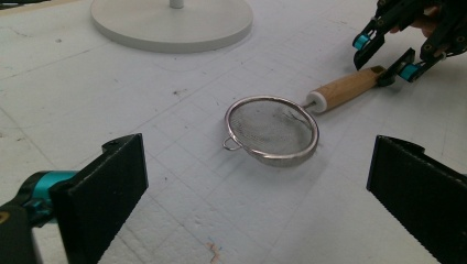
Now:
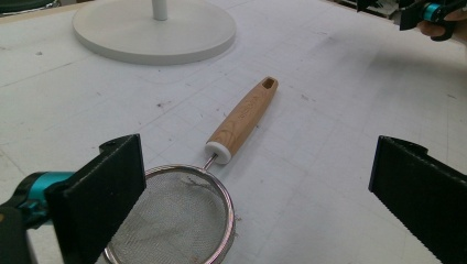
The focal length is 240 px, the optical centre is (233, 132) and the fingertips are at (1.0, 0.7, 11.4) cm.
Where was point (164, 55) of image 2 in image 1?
[180, 43]
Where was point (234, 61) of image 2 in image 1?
[250, 49]
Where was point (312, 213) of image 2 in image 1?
[330, 205]
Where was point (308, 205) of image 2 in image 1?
[327, 196]
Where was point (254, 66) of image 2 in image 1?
[272, 55]
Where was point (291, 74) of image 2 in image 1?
[309, 64]
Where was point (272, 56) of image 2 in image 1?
[290, 46]
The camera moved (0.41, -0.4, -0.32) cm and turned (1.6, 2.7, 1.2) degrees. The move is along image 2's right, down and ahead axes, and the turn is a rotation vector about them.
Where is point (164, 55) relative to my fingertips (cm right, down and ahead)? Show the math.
Match in image 1: (180, 43)
Lens distortion: small
Corrected for the turn = (180, 43) rotated by (-1.6, -2.7, -1.2) degrees = (167, 51)
Parallax in y = 51 − 55 = -4 px, too small to triangulate
Depth ≈ 26.0 cm
Right of the camera = (x − centre x) × depth ÷ focal length = (164 − 233) × 26.0 ÷ 240 = -7.5 cm
Down from the camera = (y − centre y) × depth ÷ focal length = (55 − 132) × 26.0 ÷ 240 = -8.3 cm
From the fingertips = (right, down, depth) − fingertips = (-7.5, -8.3, 26.0) − (1.0, 0.7, 11.4) = (-8.5, -9.0, 14.6) cm
Between the fingers? no
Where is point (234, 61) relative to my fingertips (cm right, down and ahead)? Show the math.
Match in image 1: (250, 49)
Lens distortion: small
Corrected for the turn = (250, 49) rotated by (-1.6, -2.7, -1.2) degrees = (237, 56)
Parallax in y = 56 − 61 = -5 px, too small to triangulate
Depth ≈ 29.4 cm
Right of the camera ≈ 0.0 cm
Down from the camera ≈ -8.8 cm
From the fingertips = (right, down, depth) − fingertips = (0.0, -8.8, 29.4) − (1.0, 0.7, 11.4) = (-1.0, -9.5, 18.0) cm
Between the fingers? no
